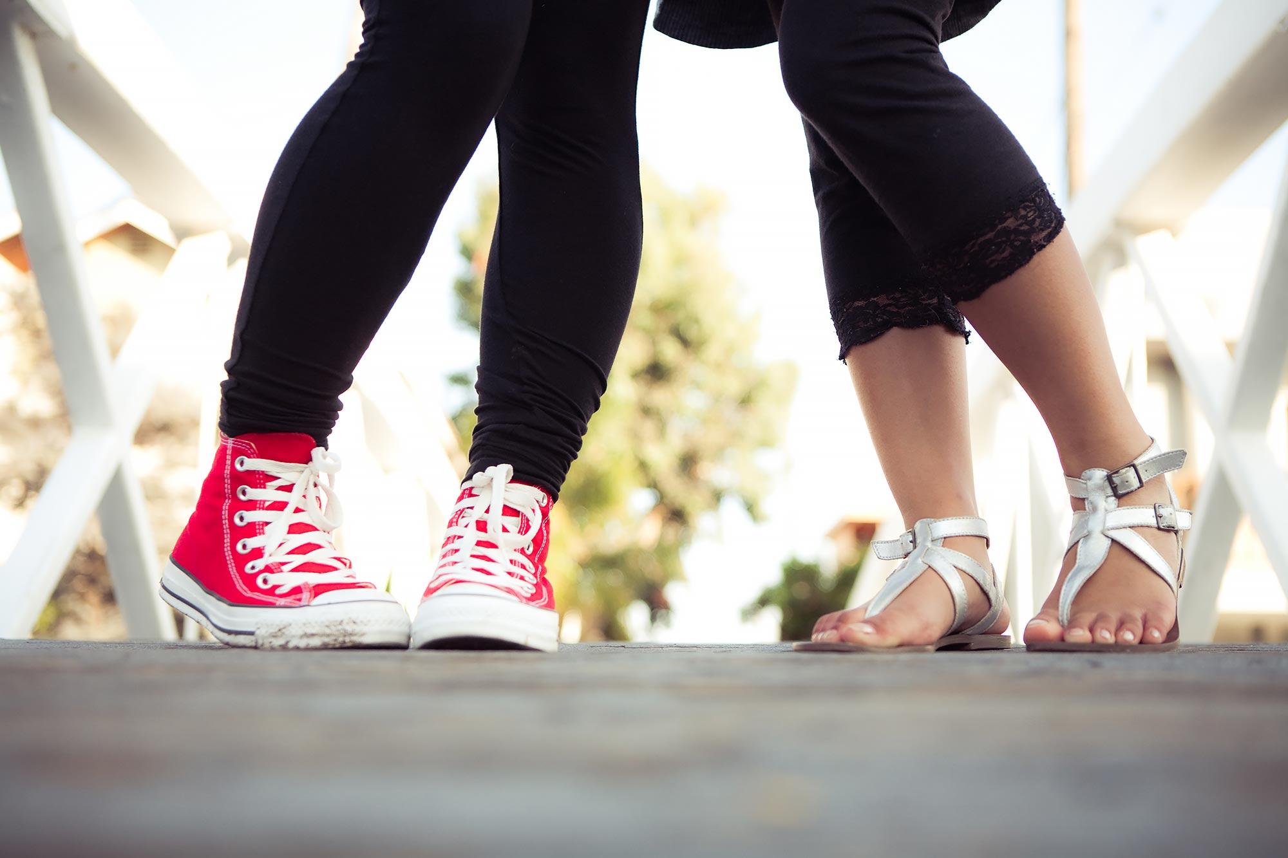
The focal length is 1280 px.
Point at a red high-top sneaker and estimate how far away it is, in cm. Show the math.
Pixel: (274, 554)
Edge pixels: (215, 456), (339, 644)
Span in the image = √((339 - 215)² + (644 - 456)²) = 225 px
Real span ≈ 14.6 cm
Distance from the camera = focal length × real span / span in the image = 1280 × 14.6 / 225 = 83.1 cm
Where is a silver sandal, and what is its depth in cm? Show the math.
Pixel: (944, 566)
Edge pixels: (797, 651), (985, 542)
Span in the image = √((985 - 797)² + (651 - 542)²) = 217 px
Real span ≈ 15.4 cm
Distance from the camera = focal length × real span / span in the image = 1280 × 15.4 / 217 = 90.8 cm
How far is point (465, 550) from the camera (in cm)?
82.0
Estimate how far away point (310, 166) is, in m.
0.784
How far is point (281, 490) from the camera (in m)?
0.847
